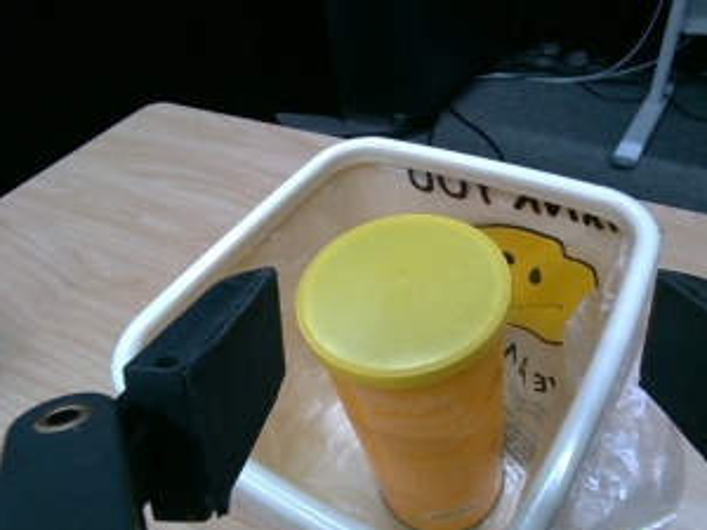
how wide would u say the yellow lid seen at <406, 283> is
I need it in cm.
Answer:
My estimate is 6.8 centimetres.
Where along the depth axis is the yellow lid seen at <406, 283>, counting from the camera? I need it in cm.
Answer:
It's 16.8 centimetres away.
